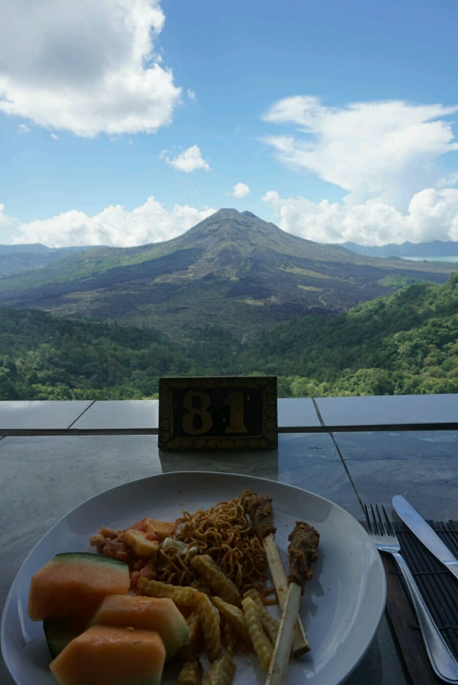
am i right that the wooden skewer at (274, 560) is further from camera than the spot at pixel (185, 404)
nope
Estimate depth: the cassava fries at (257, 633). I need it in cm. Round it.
The scene depth at the cassava fries at (257, 633) is 36 centimeters.
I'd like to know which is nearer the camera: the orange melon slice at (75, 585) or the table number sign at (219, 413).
Checking the orange melon slice at (75, 585) against the table number sign at (219, 413), the one with less depth is the orange melon slice.
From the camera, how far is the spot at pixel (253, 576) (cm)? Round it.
The estimated depth of the spot at pixel (253, 576) from the camera is 43 centimeters.
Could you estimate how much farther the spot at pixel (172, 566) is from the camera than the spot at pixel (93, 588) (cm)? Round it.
From the camera, the spot at pixel (172, 566) is more distant than the spot at pixel (93, 588) by 6 centimeters.
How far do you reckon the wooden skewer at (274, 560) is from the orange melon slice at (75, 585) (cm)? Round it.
A straight line from the wooden skewer at (274, 560) to the orange melon slice at (75, 585) would be 13 centimeters long.
